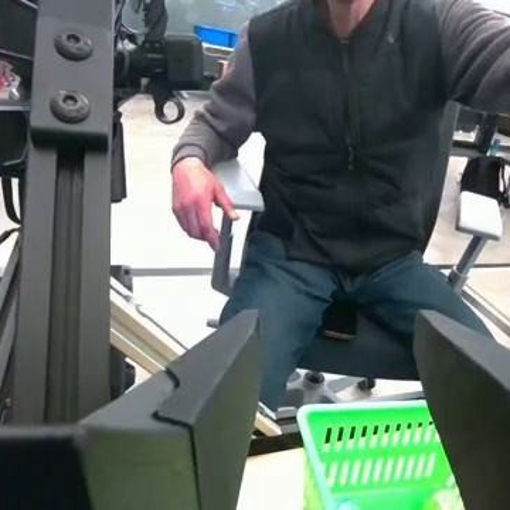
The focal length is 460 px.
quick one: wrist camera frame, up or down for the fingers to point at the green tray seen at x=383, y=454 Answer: down
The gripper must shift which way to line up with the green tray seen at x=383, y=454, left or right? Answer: right
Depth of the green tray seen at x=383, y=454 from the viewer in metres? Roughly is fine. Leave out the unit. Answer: 0.29
